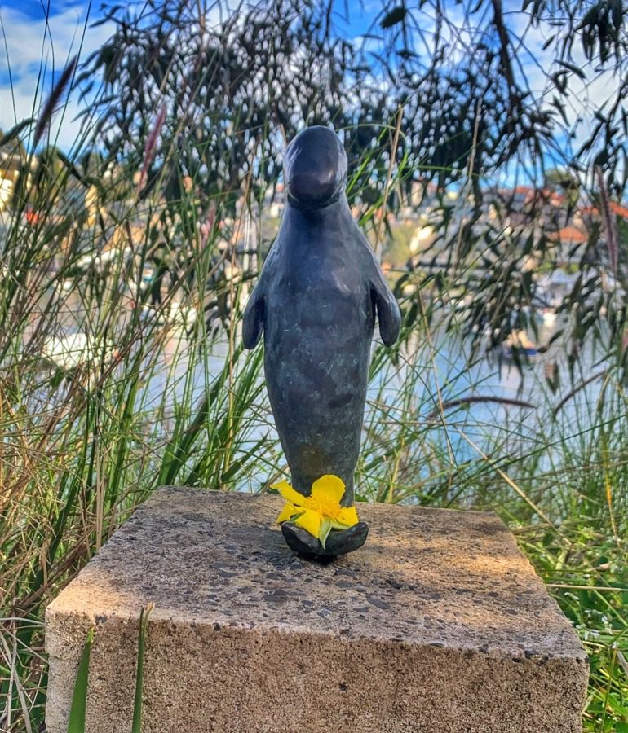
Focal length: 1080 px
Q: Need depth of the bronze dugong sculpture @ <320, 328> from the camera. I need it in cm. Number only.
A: 76.3
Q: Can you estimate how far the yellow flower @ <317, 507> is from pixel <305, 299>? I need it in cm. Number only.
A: 15.0
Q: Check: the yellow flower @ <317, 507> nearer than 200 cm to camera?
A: yes
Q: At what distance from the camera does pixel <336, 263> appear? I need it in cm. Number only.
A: 76.7
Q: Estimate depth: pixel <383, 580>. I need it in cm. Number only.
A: 76.3
